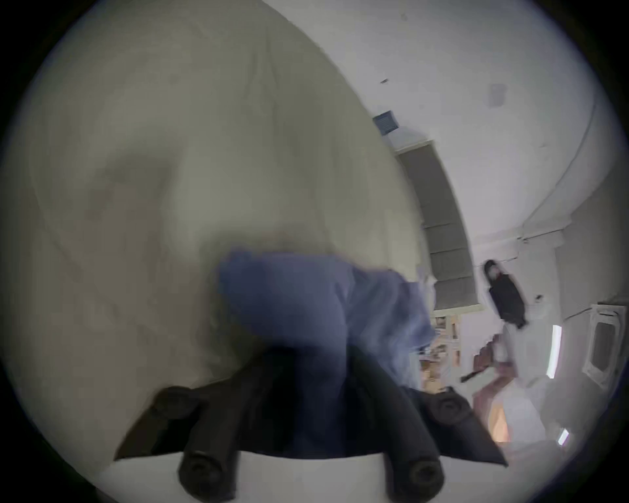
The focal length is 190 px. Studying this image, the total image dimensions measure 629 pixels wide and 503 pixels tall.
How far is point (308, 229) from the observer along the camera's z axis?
159 millimetres

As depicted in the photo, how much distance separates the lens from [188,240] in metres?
0.081

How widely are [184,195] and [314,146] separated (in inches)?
6.75

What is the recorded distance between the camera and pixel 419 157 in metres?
1.078

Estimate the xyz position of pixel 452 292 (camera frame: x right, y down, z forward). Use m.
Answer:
(0.752, 0.217, 0.818)

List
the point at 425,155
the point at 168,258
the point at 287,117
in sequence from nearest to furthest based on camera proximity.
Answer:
1. the point at 168,258
2. the point at 287,117
3. the point at 425,155

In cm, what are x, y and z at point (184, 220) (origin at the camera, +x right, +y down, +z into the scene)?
(-6.8, -1.7, 8.0)

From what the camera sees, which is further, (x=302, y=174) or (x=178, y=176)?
(x=302, y=174)

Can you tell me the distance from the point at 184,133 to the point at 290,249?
11.0 cm

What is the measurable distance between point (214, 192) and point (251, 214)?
0.029 m

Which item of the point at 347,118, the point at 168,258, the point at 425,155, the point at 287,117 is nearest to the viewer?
the point at 168,258

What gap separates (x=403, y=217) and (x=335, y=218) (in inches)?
19.43

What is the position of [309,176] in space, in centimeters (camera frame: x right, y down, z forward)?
(-0.6, -7.9, 18.1)

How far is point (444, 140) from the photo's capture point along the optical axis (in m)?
1.047

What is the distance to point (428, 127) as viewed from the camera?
0.967 m

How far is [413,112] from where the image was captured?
2.856 ft

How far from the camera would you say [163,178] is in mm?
71

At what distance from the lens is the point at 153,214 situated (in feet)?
0.218

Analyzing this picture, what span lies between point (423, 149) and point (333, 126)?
122.4 cm

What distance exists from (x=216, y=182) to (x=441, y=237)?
1140mm

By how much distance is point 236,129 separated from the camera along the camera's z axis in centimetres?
11.3

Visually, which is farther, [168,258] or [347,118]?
[347,118]

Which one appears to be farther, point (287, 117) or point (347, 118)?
point (347, 118)
